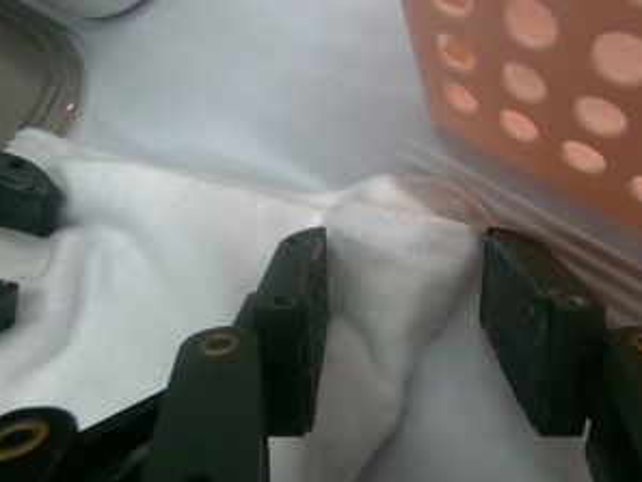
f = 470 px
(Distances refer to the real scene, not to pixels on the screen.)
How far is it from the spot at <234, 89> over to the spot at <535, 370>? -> Roughly 125 mm in a straight line.
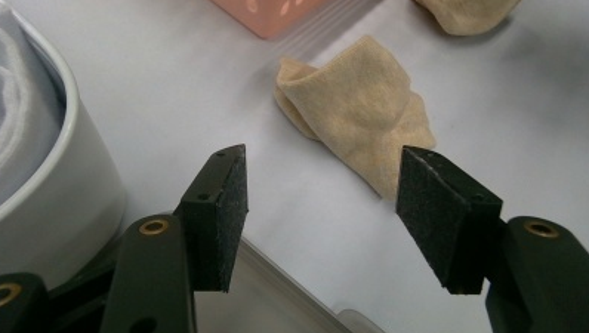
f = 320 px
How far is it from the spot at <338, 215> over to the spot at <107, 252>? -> Roughly 109 mm in a straight line.
